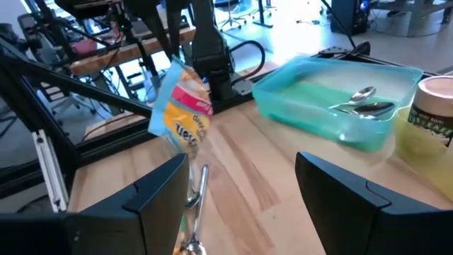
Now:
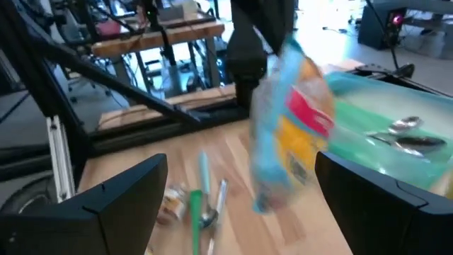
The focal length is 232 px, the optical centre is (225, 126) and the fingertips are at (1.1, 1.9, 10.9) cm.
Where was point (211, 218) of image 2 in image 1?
[195, 199]
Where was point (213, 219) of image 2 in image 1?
[197, 200]
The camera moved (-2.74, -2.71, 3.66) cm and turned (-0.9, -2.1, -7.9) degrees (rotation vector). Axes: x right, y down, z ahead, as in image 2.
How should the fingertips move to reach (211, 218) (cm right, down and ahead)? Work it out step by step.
In image 1: (195, 199)
Lens distortion: small
With the camera's turn undone = (195, 199) rotated by (0.9, 2.1, 7.9) degrees = (194, 191)
Disparity in y = 191 - 218 = -27 px
Pixels from centre = 191 - 126 = 65 px
Depth = (focal length · move down - pixels from centre · move ahead) / disparity = (232 · (-2.71) - 65 · 3.66) / (-27) = (-628.72 - 237.9) / (-27) = -866.62 / (-27) = 32.1 cm
Right of the camera ≈ -1.9 cm
Down from the camera ≈ 12.9 cm
Offset = (right, down, depth) - fingertips = (-1.9, 12.9, 32.1) - (1.1, 1.9, 10.9) = (-3.0, 11.0, 21.2) cm
Between the fingers? no
